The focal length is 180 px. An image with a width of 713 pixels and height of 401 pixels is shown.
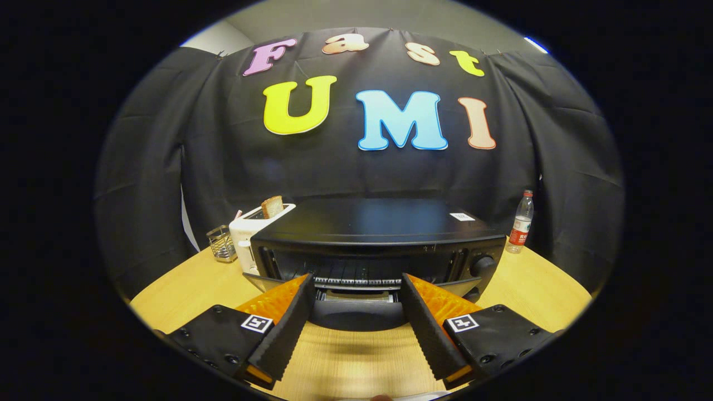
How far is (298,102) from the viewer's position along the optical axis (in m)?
0.535

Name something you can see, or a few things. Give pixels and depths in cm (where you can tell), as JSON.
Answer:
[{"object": "plastic water bottle", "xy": [521, 222]}, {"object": "white toaster", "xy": [248, 234]}, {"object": "wire rack", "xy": [356, 280]}, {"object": "black toaster oven", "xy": [378, 228], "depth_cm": 21.6}, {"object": "wooden table", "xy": [184, 284]}, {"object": "small wire basket", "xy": [222, 243]}]

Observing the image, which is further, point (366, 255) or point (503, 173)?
point (503, 173)

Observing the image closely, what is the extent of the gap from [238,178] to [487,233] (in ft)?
2.494

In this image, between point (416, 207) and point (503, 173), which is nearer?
point (416, 207)

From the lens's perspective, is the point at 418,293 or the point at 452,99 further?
the point at 452,99

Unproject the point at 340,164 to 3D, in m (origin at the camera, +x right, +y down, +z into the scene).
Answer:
(-0.073, -0.153, 0.595)

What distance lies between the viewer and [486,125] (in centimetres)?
57.8

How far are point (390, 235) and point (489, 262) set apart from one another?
0.132 m

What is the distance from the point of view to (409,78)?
1.741 feet

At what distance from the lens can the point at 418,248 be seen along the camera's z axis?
0.170m

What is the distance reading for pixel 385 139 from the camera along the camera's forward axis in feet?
1.919

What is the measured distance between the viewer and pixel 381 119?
1.861 feet

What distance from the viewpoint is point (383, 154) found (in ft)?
1.955

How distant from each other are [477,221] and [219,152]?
33.87 inches

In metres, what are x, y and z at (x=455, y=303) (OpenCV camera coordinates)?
(0.058, 0.072, 0.083)

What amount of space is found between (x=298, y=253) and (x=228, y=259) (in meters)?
0.353

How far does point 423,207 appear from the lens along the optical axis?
0.316 m
